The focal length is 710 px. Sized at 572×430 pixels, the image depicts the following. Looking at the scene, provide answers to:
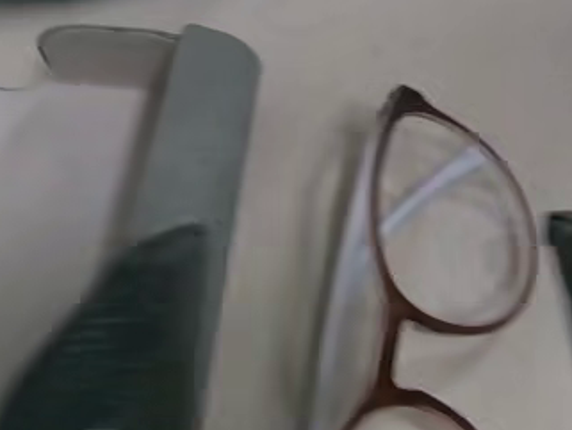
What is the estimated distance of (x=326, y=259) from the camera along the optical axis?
0.174 metres

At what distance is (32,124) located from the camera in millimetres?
198

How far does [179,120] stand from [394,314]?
68mm

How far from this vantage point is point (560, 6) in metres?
0.199

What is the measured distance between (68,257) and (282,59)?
80 mm

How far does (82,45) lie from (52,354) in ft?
0.506

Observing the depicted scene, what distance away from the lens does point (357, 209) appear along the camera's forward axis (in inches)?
7.03

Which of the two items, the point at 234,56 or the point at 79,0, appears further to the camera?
the point at 79,0

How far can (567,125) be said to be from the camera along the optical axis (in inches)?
7.24

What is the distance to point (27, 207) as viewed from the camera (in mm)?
189

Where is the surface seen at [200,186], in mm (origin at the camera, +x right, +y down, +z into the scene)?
(-19, -6, 156)

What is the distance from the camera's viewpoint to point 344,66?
19.7cm

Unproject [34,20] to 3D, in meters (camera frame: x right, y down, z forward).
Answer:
(-0.077, -0.060, 0.213)

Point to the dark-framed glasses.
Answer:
(424, 268)

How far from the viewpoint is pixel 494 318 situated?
16.5 cm

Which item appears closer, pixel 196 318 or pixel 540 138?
pixel 196 318

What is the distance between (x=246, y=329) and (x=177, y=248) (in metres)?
0.077

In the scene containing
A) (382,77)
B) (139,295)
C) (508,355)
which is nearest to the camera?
(139,295)
